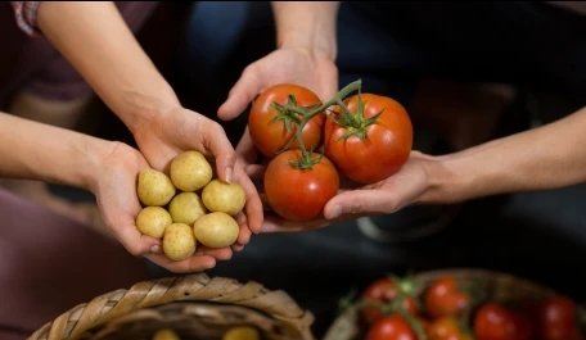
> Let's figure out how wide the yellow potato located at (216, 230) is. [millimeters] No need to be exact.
The yellow potato located at (216, 230) measures 34 mm across.
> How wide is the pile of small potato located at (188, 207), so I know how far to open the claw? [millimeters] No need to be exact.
The breadth of the pile of small potato located at (188, 207) is about 109 mm.
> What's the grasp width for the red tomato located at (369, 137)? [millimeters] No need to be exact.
A gripper closing on the red tomato located at (369, 137) needs an opening of about 88 mm.
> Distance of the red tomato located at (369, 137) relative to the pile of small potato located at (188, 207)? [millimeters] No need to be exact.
The pile of small potato located at (188, 207) and the red tomato located at (369, 137) sit about 200 mm from each other.
